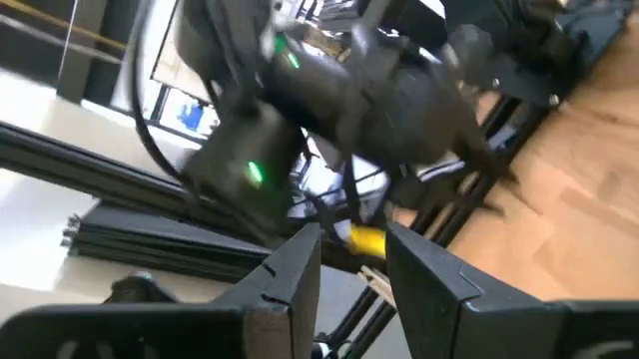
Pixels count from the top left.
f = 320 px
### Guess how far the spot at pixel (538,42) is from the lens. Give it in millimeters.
375 mm

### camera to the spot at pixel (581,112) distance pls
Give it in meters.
0.379 m

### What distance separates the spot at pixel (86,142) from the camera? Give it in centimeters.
270.8 cm

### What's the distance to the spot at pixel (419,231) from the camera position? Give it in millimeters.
525 mm

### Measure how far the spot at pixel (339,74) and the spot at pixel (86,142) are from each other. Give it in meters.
3.220 m

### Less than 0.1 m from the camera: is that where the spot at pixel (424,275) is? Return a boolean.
true

